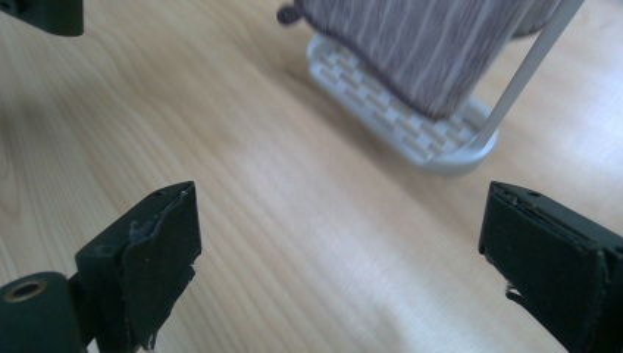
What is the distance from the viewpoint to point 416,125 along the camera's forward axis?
235mm

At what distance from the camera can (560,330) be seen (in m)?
0.067

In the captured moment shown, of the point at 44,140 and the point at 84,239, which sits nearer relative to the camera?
the point at 84,239

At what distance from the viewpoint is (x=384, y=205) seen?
207 mm

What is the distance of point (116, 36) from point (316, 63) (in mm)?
213

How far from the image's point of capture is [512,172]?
213 mm

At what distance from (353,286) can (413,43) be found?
0.140 metres

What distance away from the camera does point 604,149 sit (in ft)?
0.713

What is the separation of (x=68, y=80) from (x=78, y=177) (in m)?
0.117

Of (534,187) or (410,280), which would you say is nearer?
(410,280)

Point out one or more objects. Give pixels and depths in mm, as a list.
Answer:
- cloth (419, 44): 174 mm

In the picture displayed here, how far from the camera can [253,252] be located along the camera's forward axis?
19.7 cm

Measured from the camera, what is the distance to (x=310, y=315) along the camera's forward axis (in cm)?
17.7

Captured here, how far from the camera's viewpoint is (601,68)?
255mm

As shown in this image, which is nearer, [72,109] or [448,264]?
[448,264]

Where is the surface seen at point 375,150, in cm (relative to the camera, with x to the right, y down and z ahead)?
(4.6, -1.8, 22.9)

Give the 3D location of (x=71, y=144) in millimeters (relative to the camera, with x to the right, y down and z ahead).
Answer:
(-191, -25, 252)

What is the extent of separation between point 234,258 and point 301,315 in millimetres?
53
